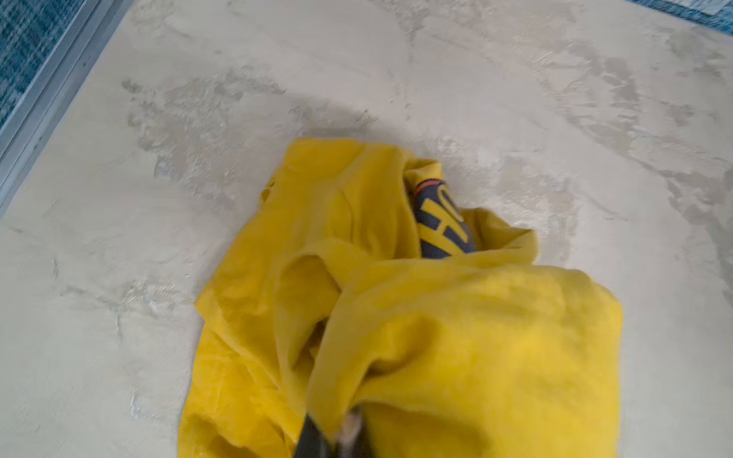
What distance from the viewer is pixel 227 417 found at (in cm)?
24.0

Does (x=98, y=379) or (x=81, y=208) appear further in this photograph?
(x=81, y=208)

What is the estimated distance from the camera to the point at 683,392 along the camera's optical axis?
0.309 meters

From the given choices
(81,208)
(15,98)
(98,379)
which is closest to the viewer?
(98,379)

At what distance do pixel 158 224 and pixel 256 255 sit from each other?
0.280ft

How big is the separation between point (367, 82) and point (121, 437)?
12.25 inches

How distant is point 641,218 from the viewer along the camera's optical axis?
34.5cm

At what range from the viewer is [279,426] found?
239 millimetres

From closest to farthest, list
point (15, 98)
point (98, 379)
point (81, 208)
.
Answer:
point (98, 379)
point (81, 208)
point (15, 98)

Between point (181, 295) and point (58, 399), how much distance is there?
0.308 ft

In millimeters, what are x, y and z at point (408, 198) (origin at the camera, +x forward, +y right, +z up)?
(225, 24, 18)

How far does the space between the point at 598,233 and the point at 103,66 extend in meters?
0.439

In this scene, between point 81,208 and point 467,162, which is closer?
point 81,208

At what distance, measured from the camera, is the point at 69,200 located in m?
0.262

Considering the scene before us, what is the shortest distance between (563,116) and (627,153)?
2.55 inches

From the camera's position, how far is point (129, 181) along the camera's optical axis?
0.274 meters

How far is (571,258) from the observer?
1.057 feet

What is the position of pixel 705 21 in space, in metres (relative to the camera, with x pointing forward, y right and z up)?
(0.451, 0.383, 0.222)

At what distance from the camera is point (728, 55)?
0.417 metres

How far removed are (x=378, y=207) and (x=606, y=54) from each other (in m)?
0.323

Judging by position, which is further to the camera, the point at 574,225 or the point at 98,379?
the point at 574,225

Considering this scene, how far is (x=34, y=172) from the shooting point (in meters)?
0.262

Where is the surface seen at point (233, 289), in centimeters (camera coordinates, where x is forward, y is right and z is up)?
(24.5, -9.0, -3.7)
